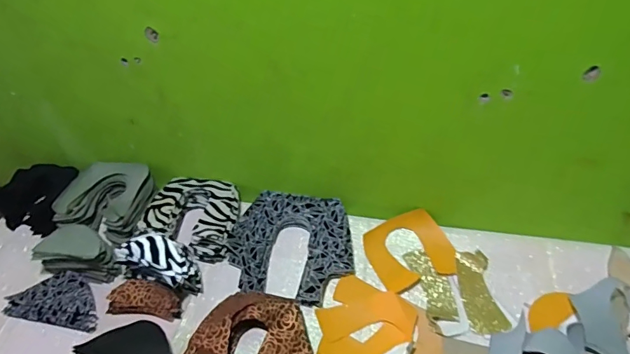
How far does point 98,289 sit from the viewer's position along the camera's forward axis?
2.352 ft

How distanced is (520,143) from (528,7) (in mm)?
192

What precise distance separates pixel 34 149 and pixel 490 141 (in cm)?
84.7

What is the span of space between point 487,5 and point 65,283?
0.722 m

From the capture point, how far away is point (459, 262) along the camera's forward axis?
27.91 inches

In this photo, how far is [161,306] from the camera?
2.161 ft

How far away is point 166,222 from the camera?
2.383 ft

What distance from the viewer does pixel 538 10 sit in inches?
19.30

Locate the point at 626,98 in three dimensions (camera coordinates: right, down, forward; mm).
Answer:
(374, -97, 553)

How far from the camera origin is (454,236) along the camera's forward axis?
0.755 metres

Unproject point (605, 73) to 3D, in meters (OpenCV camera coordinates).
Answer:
(0.336, -0.122, 0.528)

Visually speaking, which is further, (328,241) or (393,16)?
(328,241)

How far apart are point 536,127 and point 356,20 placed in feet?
0.896

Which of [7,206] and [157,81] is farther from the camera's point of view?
[7,206]

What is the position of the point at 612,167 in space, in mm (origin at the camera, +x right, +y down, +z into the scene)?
(397, -15, 620)

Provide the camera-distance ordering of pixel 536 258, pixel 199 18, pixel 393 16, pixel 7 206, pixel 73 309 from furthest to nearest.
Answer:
pixel 7 206, pixel 536 258, pixel 73 309, pixel 199 18, pixel 393 16

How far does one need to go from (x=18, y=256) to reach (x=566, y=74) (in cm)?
88.4

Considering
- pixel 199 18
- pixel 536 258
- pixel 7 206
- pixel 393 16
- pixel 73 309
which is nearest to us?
pixel 393 16

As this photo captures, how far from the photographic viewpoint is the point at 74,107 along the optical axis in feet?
2.409

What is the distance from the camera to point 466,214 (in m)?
0.734

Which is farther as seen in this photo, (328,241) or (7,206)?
(7,206)

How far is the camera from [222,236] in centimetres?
70.8

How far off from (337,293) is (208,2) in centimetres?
45.9
